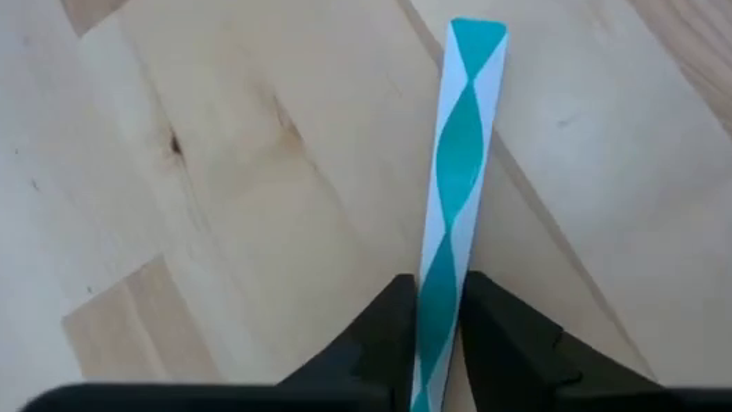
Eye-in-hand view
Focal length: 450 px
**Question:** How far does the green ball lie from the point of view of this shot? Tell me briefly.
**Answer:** I can't spot any green ball.

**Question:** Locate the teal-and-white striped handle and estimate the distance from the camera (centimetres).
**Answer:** <452, 201>, 8.9 centimeters

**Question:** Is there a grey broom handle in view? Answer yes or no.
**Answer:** no

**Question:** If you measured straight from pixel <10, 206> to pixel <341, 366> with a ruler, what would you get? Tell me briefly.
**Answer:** The 3D distance between pixel <10, 206> and pixel <341, 366> comes to 9.3 centimeters.

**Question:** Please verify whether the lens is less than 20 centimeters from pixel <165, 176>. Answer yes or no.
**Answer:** yes

